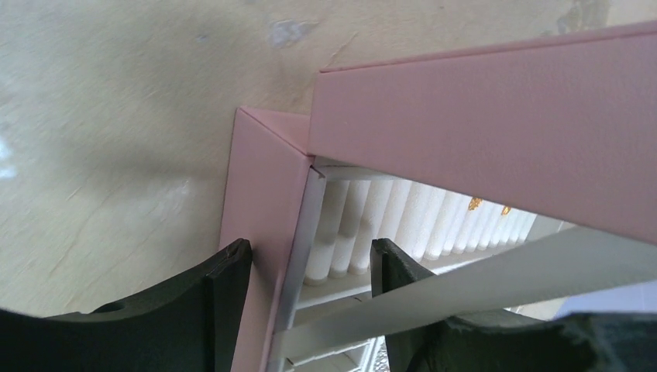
<question>between the spot at pixel (627, 323) and the spot at pixel (446, 112) which is further from camera
(A) the spot at pixel (446, 112)
(B) the spot at pixel (627, 323)</question>
<answer>A</answer>
<question>Compute the norm of the vector from the spot at pixel (441, 160) to the spot at pixel (273, 208).
(A) 136 mm
(B) 77 mm</question>
<answer>B</answer>
<question>the depth at the spot at pixel (337, 153)?
(A) 152 mm
(B) 101 mm</question>
<answer>B</answer>
<question>Can you measure the spot at pixel (221, 221) to the spot at pixel (407, 82)?
(A) 145 mm
(B) 233 mm</question>
<answer>A</answer>
